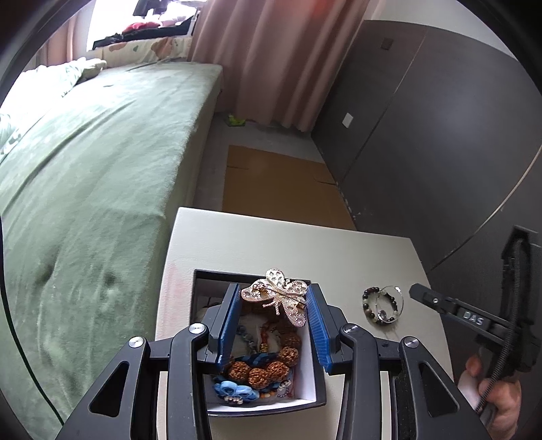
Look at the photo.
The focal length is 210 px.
Input: As seen in the photo, which lies farther from the camera: the spot at (338, 117) or the spot at (432, 236)?
Output: The spot at (338, 117).
Input: Is it the spot at (204, 289) or the spot at (308, 73) that's closer to the camera?
Output: The spot at (204, 289).
Input: Identify whichever of the spot at (302, 108) and the spot at (265, 61) lies farther from the camera.
Output: The spot at (302, 108).
Input: Can you tell how far the spot at (331, 130) is from the camera in metres?
Output: 1.25 m.
Input: distance from the spot at (265, 61) to the spot at (308, 73) in metres?
Output: 0.30 m.
